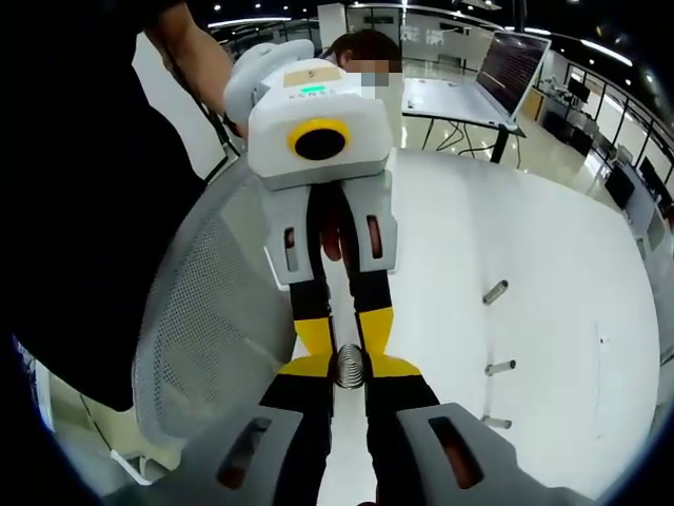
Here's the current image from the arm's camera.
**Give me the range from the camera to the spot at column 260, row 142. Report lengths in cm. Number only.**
8.5

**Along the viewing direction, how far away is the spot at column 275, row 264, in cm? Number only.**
13.0

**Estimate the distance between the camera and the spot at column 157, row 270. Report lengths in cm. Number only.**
16.8

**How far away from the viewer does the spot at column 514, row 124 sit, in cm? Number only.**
31.2

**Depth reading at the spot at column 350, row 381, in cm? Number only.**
10.2

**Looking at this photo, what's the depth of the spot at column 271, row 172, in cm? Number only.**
10.8

